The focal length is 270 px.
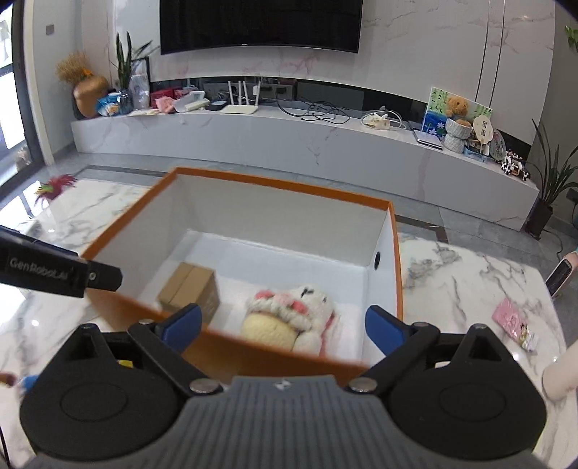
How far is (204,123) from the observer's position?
1381 mm

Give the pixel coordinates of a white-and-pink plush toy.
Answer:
(289,314)

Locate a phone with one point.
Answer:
(560, 275)

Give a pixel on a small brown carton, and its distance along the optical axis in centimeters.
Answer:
[189, 287], 28.0 centimeters

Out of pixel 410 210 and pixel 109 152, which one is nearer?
pixel 410 210

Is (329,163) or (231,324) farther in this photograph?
(329,163)

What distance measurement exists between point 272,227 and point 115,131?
1892mm

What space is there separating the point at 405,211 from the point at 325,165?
1.549 ft

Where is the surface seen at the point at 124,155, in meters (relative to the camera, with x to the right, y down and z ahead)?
(-1.180, -0.641, 1.666)

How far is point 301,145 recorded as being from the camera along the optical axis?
132.8cm

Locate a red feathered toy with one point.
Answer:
(58, 185)

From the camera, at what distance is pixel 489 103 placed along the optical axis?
1.025 m

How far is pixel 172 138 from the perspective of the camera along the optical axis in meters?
1.492

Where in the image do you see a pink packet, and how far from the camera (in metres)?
[511,319], 0.308 metres

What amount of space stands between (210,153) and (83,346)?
62.29 inches

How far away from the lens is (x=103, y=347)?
6.4cm

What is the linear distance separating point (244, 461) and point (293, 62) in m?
1.604

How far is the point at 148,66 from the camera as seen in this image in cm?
143.4

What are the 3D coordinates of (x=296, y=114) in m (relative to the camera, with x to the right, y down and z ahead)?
(0.060, -0.676, 1.319)

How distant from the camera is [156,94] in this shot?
1.509 metres

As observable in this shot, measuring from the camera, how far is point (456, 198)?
1.230m
